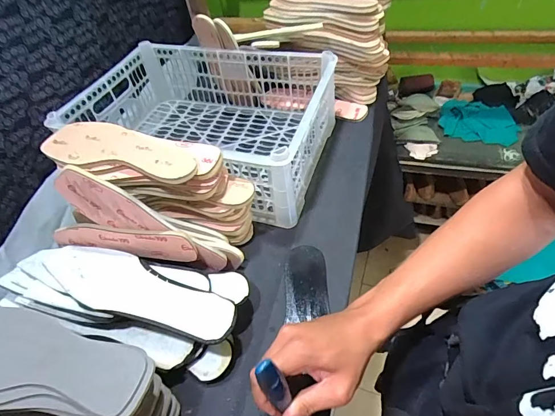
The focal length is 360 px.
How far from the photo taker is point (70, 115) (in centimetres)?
64.5

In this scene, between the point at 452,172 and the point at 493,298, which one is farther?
the point at 452,172

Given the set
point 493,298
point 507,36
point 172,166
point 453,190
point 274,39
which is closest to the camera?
point 493,298

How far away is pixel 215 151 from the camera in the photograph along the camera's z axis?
0.493m

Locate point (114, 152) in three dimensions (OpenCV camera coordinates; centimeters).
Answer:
(-22.0, -7.5, 48.6)

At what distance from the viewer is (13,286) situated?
1.611ft

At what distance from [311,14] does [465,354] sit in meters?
0.657

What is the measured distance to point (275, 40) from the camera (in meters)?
0.715

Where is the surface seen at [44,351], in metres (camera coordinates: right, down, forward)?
(-0.242, 0.149, 0.375)

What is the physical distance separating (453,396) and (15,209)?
796 millimetres

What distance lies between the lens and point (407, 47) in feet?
3.494

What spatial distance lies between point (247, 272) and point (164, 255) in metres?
0.123

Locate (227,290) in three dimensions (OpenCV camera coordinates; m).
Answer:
(-0.066, 0.109, 0.477)

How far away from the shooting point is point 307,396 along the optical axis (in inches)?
13.19

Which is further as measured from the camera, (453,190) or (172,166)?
(453,190)

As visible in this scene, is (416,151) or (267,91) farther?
(416,151)

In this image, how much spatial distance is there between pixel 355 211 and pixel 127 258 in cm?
35.9

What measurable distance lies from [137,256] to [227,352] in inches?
7.20

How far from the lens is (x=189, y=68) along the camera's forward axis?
2.623 feet

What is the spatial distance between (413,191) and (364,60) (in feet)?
1.971

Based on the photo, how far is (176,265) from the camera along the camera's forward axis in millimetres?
507

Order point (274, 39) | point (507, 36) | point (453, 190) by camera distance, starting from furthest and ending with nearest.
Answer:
point (453, 190)
point (507, 36)
point (274, 39)

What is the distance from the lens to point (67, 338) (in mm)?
382
